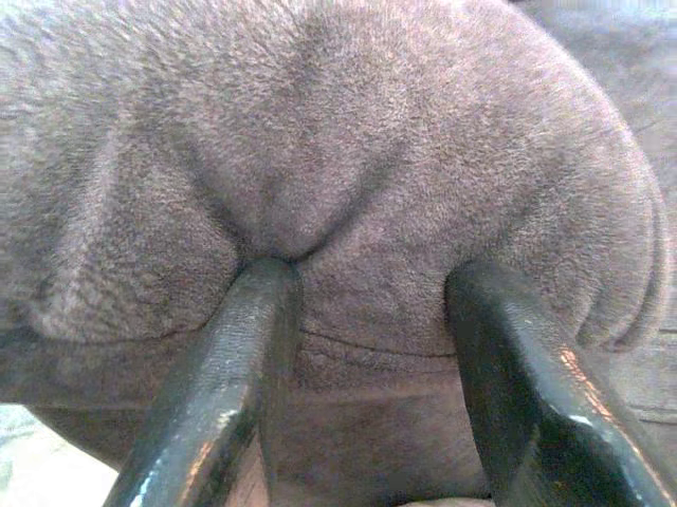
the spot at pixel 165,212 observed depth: 8 cm.
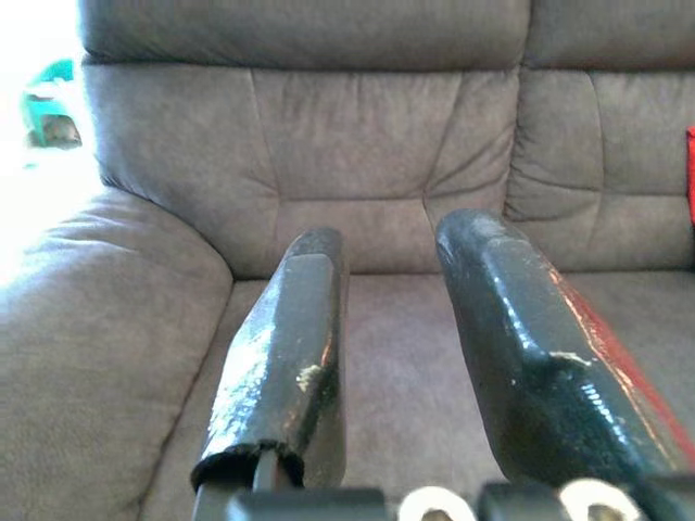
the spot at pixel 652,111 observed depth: 68 cm.
